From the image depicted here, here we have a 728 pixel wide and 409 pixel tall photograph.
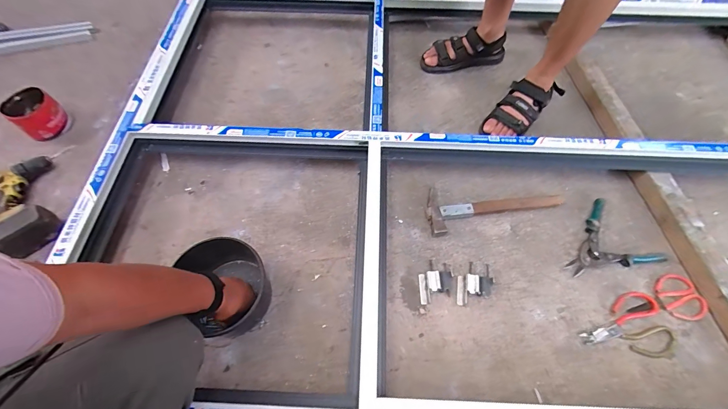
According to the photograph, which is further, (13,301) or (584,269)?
(584,269)

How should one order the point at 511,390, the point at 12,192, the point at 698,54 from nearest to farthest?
the point at 511,390 → the point at 12,192 → the point at 698,54

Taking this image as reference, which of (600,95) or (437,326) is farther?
(600,95)

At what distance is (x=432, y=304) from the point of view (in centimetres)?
69.2

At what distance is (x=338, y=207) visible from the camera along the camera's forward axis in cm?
80.8

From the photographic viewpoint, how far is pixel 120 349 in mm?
434

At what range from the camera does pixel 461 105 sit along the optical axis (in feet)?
3.121

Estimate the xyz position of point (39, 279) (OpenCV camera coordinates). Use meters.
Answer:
(-0.288, 0.067, 0.293)

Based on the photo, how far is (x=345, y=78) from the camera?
106.2cm

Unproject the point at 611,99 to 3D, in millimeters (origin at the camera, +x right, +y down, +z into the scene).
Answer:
(670, -286, 893)

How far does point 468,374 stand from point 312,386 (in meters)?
0.298

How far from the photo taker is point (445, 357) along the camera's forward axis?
2.110ft

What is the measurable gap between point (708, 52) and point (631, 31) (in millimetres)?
225

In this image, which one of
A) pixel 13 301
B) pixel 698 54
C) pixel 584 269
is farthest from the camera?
pixel 698 54

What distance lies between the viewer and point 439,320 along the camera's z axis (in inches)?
26.71

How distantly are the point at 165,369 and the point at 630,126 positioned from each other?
1134 millimetres

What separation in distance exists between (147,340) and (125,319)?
8.2cm

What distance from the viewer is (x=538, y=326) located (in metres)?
0.669

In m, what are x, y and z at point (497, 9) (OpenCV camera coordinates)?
(0.346, -0.508, 0.856)

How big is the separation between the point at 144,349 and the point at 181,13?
1233 mm

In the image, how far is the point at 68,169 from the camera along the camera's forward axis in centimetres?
91.7

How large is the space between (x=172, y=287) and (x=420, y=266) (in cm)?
47.6

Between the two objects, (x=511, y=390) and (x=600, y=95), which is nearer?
(x=511, y=390)
